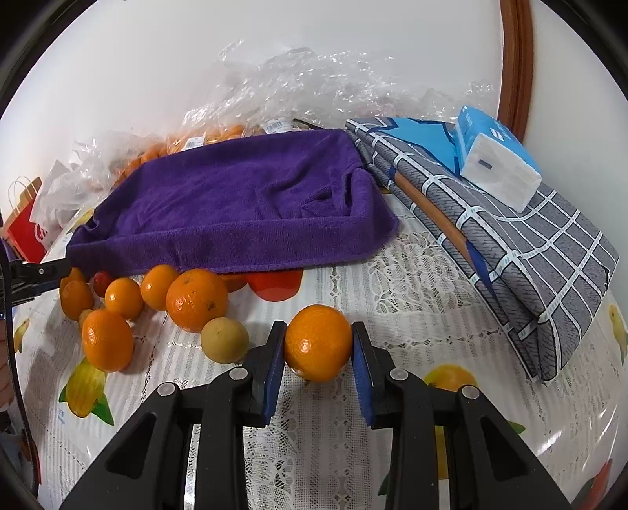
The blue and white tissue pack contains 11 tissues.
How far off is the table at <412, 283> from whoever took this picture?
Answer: 0.157 meters
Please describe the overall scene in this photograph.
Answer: A black two-jawed gripper is positioned around an orange fruit above a table with a white, fruit-decorated covering. Several other orange fruits and a greenish-brown round fruit lie nearby, beside a purple towel. Clear plastic bags, a folded grey cloth and a blue and white tissue pack are also visible towards the back.
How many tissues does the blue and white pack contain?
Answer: 11 tissues
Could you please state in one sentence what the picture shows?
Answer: The picture shows a gripper at an orange fruit on a table that also holds other fruit, a purple towel, a folded grey cloth and a tissue pack.
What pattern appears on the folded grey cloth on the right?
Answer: A checked pattern of pale lines
